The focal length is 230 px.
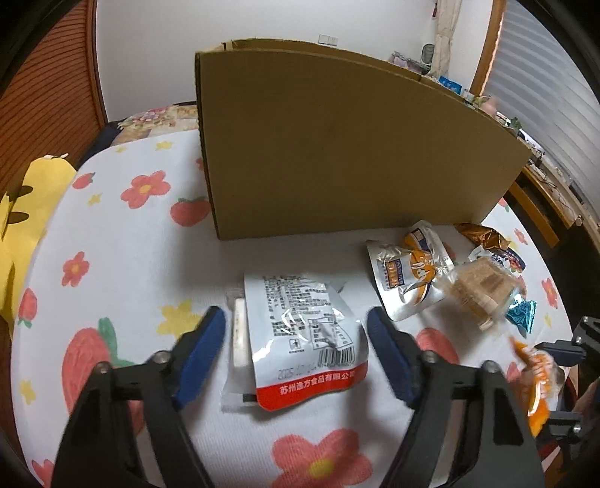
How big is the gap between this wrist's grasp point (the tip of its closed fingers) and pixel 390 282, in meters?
0.07

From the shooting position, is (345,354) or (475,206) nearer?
(345,354)

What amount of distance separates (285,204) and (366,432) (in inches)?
5.58

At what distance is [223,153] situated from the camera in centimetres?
10.0

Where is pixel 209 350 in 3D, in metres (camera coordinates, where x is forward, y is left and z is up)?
(0.089, 0.039, -0.045)

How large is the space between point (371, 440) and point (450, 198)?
19.2cm

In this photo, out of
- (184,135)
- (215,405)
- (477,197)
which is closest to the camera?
(215,405)

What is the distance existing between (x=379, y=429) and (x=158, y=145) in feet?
1.13

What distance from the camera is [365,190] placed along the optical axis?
0.14 m

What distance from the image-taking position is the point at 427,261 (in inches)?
5.96

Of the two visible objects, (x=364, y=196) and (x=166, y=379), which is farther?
(x=364, y=196)

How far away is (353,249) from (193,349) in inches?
5.00

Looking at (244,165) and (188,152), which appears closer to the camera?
(244,165)

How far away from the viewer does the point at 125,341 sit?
0.328 feet

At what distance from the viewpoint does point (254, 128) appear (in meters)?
0.09

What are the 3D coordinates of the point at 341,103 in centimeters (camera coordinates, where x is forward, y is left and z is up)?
(8.8, -2.0, 6.6)

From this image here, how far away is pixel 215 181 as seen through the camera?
11.3 centimetres

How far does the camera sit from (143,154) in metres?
0.21

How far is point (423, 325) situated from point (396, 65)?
354 mm

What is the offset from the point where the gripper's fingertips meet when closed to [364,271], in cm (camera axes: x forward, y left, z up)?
(2.5, -4.7, 1.9)

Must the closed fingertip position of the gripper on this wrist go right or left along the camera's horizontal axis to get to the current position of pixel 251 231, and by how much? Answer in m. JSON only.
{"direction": "left", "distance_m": 0.031}

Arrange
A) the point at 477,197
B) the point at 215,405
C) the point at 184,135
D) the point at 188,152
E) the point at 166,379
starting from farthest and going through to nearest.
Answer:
the point at 184,135, the point at 188,152, the point at 477,197, the point at 215,405, the point at 166,379

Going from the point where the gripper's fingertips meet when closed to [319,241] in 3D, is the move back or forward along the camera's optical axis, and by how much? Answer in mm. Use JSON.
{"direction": "forward", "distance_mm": 36}

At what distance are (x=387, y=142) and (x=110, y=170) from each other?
284 mm

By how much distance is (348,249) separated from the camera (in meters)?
0.17

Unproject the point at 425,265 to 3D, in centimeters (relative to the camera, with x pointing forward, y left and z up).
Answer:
(15.0, -9.3, -1.2)

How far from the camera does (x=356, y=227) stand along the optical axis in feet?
0.57
